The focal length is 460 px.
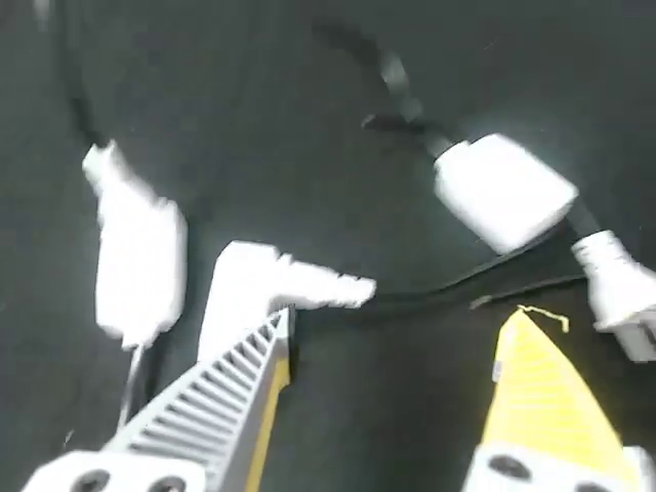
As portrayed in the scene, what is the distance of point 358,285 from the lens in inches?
7.36

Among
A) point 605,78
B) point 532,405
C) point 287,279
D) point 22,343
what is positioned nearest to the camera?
point 532,405

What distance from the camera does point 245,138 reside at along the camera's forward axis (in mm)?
247

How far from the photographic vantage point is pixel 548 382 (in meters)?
0.093

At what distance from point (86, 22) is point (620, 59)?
1.050ft

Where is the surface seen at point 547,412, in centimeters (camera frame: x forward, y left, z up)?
(8.7, -4.3, -3.2)

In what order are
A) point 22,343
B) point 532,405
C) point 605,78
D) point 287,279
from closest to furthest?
point 532,405, point 287,279, point 22,343, point 605,78

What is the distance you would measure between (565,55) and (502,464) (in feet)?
0.853

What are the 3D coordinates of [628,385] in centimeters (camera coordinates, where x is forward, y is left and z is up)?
(18.1, -12.1, -5.7)

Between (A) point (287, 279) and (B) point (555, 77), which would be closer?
(A) point (287, 279)

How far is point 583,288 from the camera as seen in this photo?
0.200m

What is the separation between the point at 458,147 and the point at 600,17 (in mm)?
149

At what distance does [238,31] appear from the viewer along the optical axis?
0.286 meters

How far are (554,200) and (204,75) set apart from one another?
196 mm

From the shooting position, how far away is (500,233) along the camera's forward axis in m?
0.199

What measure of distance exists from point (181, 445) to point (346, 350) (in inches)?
4.58

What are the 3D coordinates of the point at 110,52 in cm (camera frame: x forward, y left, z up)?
(28.2, 12.4, 11.2)

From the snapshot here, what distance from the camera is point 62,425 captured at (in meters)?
0.184

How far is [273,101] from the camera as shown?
0.258m

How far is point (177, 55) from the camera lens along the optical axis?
278 millimetres

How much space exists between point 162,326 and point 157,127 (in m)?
0.118

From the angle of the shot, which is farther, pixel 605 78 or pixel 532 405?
pixel 605 78

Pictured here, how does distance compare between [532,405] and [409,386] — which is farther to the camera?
[409,386]
